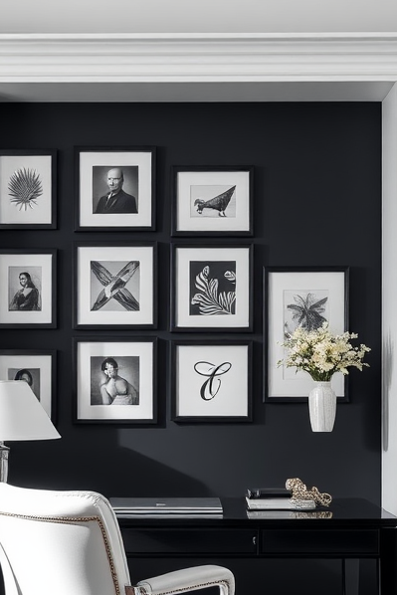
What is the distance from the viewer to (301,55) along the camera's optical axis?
13.9ft

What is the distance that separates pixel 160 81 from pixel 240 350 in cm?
114

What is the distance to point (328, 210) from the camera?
4523 millimetres

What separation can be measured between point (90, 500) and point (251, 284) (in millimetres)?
2025

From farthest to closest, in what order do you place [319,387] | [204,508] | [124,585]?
[319,387] → [204,508] → [124,585]

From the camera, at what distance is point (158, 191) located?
4.49 metres

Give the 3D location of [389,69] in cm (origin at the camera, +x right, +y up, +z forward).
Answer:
(75, 89, 428)

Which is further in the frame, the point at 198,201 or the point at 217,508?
the point at 198,201

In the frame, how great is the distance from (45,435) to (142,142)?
156cm

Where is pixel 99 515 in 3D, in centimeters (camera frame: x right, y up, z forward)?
(-25, -56, 260)

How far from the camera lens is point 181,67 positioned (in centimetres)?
424

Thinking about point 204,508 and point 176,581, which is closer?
point 176,581

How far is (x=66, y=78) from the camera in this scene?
4.22 m

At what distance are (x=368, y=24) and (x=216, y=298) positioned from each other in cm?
126

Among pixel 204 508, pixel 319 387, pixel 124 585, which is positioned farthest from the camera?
pixel 319 387

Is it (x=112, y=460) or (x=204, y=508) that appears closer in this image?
(x=204, y=508)

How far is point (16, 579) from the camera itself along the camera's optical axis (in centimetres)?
283

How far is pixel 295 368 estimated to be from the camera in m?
4.37

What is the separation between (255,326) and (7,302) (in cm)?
106

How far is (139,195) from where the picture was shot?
4.48 meters

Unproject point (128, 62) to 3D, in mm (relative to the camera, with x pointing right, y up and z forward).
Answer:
(-278, 917, 4237)

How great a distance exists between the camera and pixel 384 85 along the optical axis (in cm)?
433

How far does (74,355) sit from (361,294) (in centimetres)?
125
